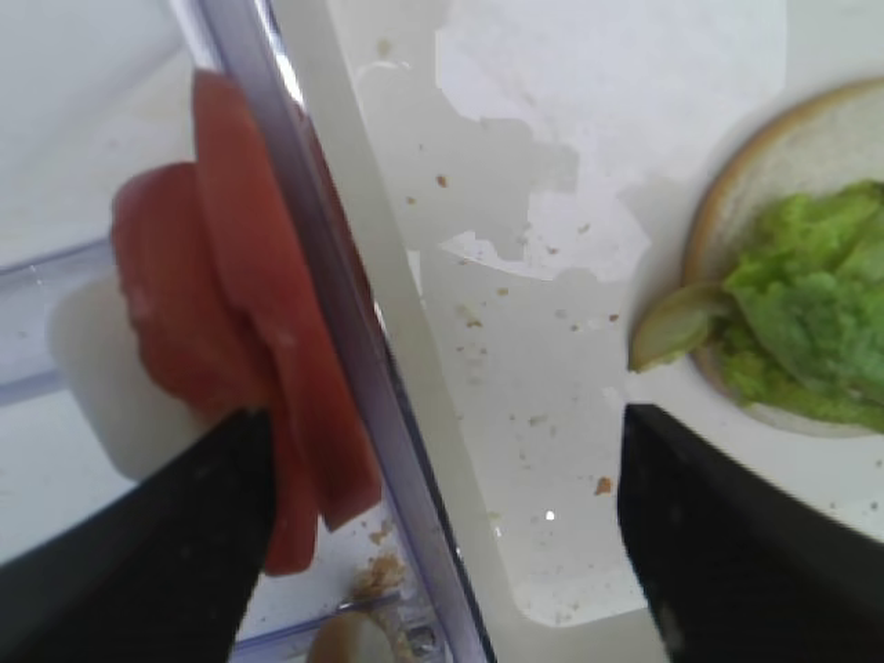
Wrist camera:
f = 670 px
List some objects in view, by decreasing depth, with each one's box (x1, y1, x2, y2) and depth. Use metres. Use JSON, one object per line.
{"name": "green lettuce leaf", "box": [717, 320, 884, 432], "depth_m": 0.168}
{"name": "round bread slice", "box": [684, 79, 884, 438], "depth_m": 0.157}
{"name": "red tomato slice", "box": [265, 405, 319, 576], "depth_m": 0.142}
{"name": "green lettuce leaf", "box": [724, 182, 884, 403], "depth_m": 0.141}
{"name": "red tomato slice", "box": [112, 163, 276, 420], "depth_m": 0.115}
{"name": "red tomato slice", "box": [193, 72, 381, 529], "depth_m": 0.104}

